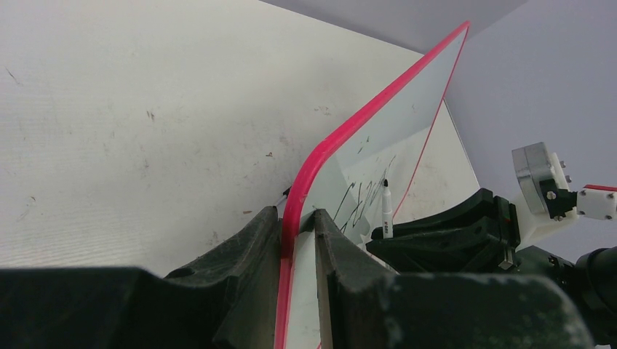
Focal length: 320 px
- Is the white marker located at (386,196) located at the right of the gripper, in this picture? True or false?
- True
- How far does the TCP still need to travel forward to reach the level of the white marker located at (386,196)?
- Approximately 3.8 in
